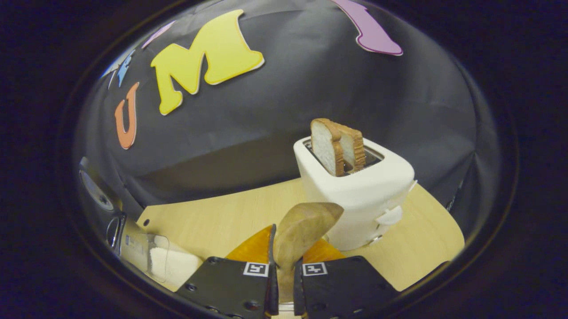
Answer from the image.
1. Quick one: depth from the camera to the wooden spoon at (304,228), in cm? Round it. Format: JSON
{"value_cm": 9}
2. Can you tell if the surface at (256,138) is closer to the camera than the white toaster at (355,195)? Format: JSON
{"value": false}
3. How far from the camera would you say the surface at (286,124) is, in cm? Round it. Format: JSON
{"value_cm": 31}
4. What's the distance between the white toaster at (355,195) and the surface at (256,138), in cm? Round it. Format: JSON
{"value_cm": 27}
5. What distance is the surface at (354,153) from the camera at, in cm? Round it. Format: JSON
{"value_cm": 19}
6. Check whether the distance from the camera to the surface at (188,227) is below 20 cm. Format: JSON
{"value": false}
